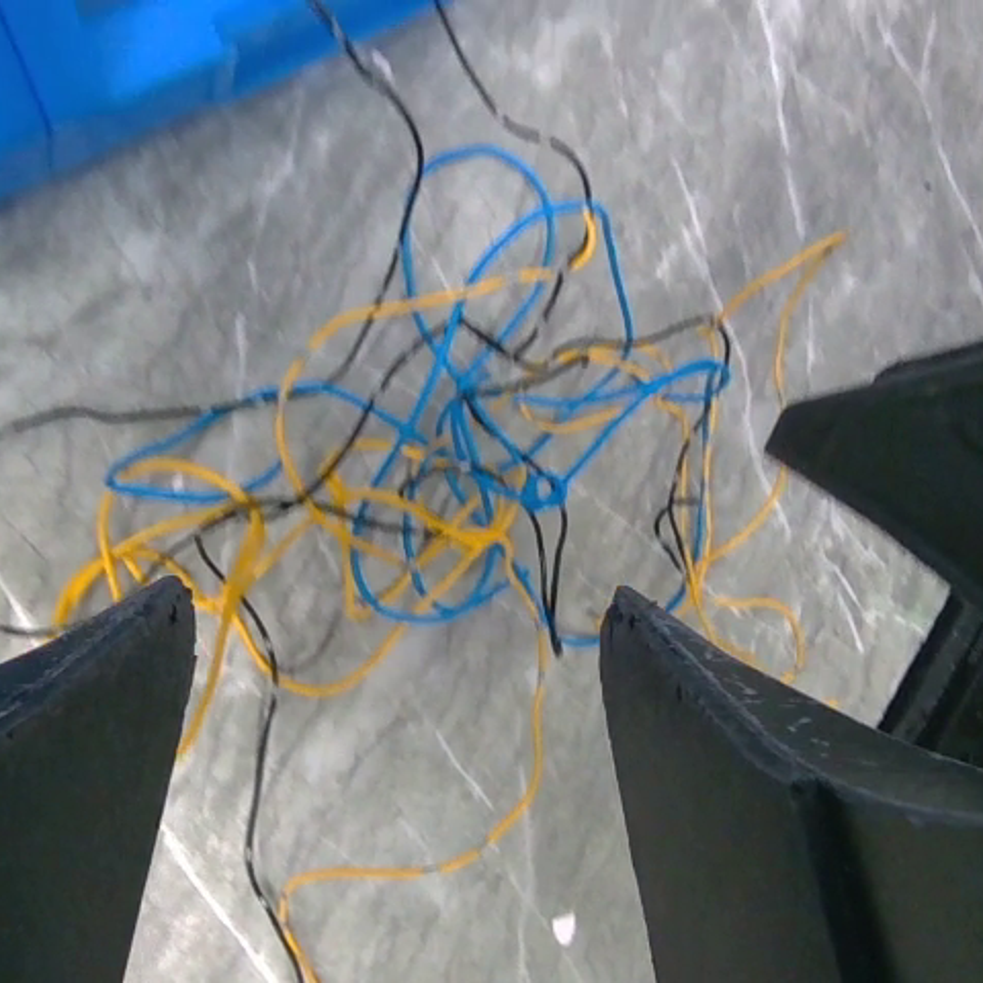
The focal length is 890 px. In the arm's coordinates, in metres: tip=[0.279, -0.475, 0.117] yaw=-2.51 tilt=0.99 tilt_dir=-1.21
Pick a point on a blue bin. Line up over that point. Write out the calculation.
Blue bin: pixel (138, 62)
Where the gripper would land: (273, 576)
Offset right in the picture ≈ -0.042 m
Offset up in the picture ≈ 0.103 m
Picture right, in the arm's axes = (cos(yaw), sin(yaw)) = (cos(-2.51), sin(-2.51)) = (-0.807, -0.590)
Picture up, in the arm's axes = (-sin(yaw), cos(yaw)) = (0.590, -0.807)
Move = offset right * picture right + offset up * picture up = -0.042 * (-0.807, -0.590) + 0.103 * (0.590, -0.807) = (0.095, -0.058) m
Goal = tip + move = (0.279, -0.475) + (0.095, -0.058) = (0.374, -0.533) m
Length of the move = sqrt(0.095^2 + (-0.058)^2) = 0.111 m
Lined up to begin with (within 0.02 m)? 0.111 >= 0.02, so no
